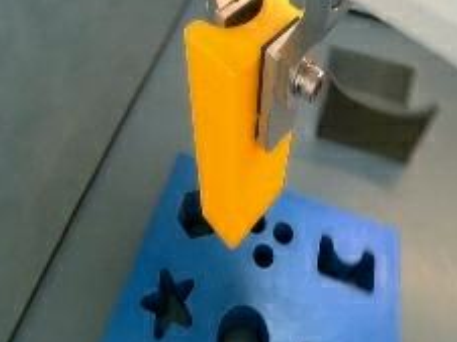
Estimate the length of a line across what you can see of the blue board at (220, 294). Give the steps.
Actual size ≈ 23.8 cm
Edge pixels: (122, 294), (399, 294)
Apparent size = 399 - 122 = 277 px
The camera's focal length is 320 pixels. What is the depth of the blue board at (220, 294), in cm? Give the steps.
Depth = focal length * actual size / apparent size = 320 * 23.8 / 277 = 27.5 cm
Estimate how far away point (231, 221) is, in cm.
17.2
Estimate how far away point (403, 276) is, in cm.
33.4
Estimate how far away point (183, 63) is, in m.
0.476
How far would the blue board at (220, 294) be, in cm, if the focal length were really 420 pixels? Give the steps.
Depth = focal length * actual size / apparent size = 420 * 23.8 / 277 = 36.1 cm
